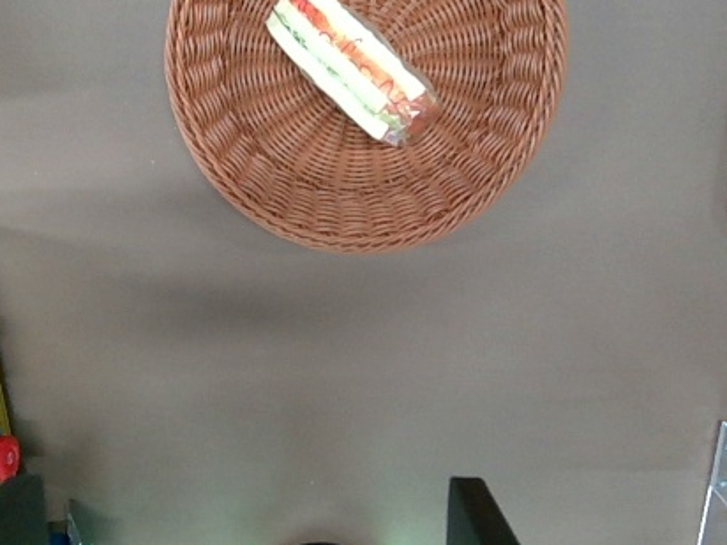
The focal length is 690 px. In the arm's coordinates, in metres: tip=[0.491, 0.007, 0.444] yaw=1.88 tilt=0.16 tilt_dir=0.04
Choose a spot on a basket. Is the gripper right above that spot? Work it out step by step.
Basket: at (246, 136)
Spot straight below the gripper: (307, 166)
Gap right in the image ≈ -0.051 m
Gap up in the image ≈ 0.026 m
Image right, in the arm's axes = (cos(yaw), sin(yaw)) = (cos(1.88), sin(1.88)) = (-0.304, 0.953)
Image up, in the arm's axes = (-sin(yaw), cos(yaw)) = (-0.953, -0.304)
Move = gap right × image right + gap up × image up = -0.051 × (-0.304, 0.953) + 0.026 × (-0.953, -0.304) = (-0.009, -0.057) m
New position = tip + move = (0.491, 0.007) + (-0.009, -0.057) = (0.482, -0.050) m
Length of the move = √((-0.009)² + (-0.057)²) = 0.058 m
Lined up (within 0.02 m)? 0.058 ≥ 0.02, so no
